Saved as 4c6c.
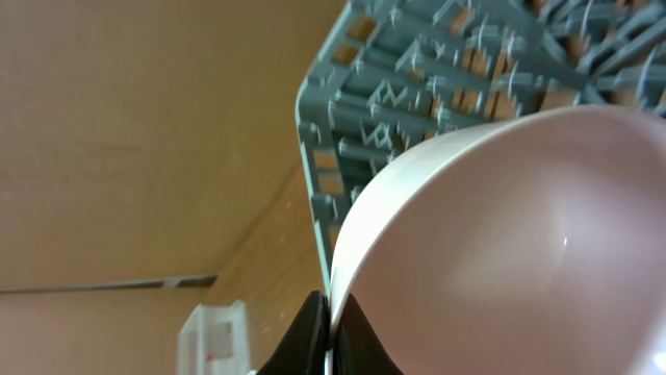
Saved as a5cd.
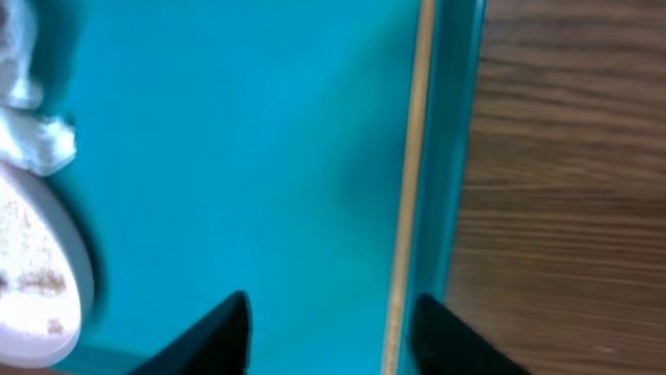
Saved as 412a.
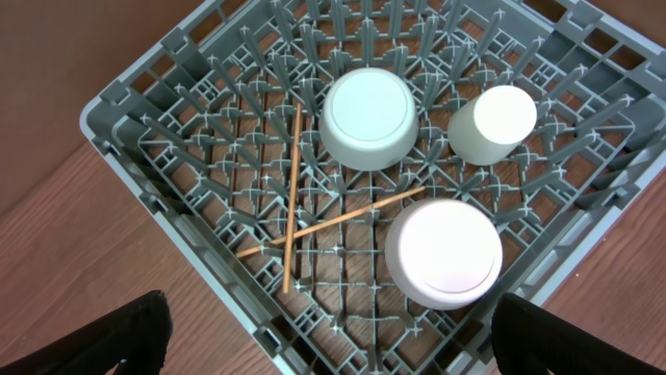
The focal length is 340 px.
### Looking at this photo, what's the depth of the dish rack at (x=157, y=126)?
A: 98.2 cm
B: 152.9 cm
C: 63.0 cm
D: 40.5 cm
D

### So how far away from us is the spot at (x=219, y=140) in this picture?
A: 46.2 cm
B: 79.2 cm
A

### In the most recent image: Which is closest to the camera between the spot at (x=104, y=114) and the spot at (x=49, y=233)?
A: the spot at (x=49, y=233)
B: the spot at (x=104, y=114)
B

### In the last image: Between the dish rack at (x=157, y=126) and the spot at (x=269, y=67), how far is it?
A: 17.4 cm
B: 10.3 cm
A

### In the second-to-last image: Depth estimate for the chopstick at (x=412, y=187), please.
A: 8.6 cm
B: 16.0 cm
B

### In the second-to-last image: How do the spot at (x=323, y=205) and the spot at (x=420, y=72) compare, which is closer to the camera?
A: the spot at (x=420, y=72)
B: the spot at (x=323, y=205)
A

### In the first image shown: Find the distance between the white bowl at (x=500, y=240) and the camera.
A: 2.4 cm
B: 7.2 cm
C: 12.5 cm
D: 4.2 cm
C

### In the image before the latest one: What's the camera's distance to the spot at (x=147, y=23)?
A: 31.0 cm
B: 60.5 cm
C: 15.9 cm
C

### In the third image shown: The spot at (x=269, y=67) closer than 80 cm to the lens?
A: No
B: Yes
B

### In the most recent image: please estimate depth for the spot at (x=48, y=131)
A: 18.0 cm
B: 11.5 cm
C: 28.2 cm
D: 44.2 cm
D

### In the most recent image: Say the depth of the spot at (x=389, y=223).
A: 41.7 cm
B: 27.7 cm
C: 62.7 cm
A

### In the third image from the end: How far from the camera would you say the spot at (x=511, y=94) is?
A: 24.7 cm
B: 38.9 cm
A

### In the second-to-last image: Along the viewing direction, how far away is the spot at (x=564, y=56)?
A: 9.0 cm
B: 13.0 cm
B

